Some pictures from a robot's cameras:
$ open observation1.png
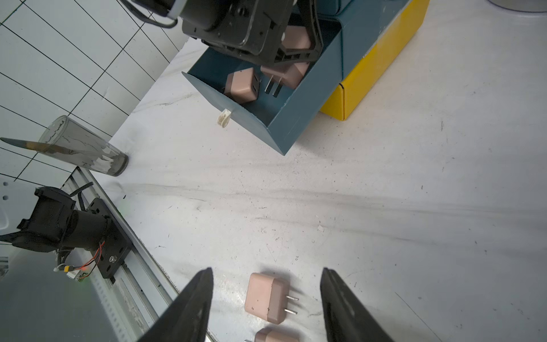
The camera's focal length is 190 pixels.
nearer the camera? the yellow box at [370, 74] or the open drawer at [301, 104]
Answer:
open drawer
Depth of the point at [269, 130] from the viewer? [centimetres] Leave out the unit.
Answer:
18.9
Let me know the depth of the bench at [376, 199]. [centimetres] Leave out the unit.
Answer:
24.4
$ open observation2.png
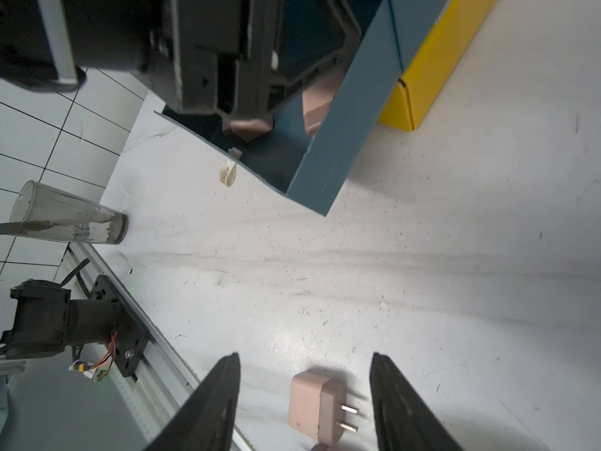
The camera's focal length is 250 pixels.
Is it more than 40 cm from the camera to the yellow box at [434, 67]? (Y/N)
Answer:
N.
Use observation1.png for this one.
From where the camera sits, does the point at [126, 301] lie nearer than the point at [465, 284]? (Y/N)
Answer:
N.
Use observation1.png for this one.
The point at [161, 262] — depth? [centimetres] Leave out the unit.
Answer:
32.6
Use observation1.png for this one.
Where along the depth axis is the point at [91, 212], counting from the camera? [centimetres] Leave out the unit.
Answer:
42.3
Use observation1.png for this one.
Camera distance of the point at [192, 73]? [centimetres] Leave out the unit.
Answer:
29.0
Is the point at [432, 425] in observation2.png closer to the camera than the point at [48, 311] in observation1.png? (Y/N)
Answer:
Y.
